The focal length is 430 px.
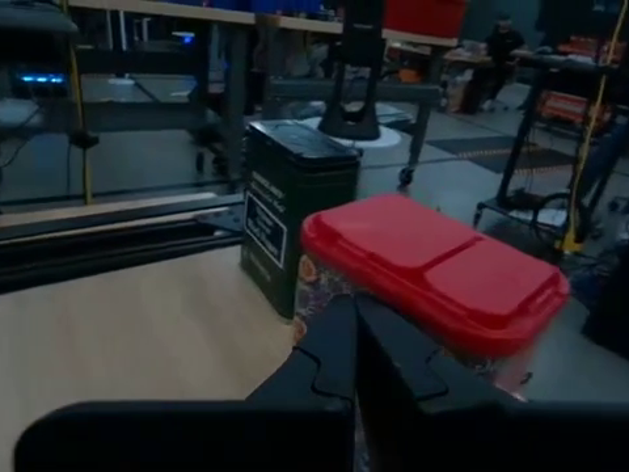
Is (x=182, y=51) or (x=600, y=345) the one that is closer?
(x=600, y=345)

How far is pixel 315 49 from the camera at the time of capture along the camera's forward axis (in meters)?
2.35

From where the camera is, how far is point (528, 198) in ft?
8.39

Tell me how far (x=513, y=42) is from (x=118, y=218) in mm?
5387

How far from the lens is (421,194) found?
291.2cm

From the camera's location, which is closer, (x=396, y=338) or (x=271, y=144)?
(x=396, y=338)

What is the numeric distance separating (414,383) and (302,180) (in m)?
0.12

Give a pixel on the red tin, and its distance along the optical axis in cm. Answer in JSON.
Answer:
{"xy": [433, 283], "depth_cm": 10.2}

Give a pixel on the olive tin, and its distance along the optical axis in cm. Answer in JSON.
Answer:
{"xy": [296, 209], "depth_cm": 17.8}

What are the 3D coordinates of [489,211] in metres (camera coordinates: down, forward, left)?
(-0.155, 2.737, -1.121)

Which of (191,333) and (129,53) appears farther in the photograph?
(129,53)

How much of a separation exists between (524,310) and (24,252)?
1.676 ft

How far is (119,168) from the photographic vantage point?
2642mm

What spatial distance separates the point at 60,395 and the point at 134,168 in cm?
276.7

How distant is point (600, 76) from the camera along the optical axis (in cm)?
194.1

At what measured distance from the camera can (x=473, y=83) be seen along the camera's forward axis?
5128mm

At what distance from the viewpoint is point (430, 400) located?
0.06m

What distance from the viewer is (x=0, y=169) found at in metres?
2.30

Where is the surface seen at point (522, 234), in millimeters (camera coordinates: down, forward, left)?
(-11, 2439, -1188)
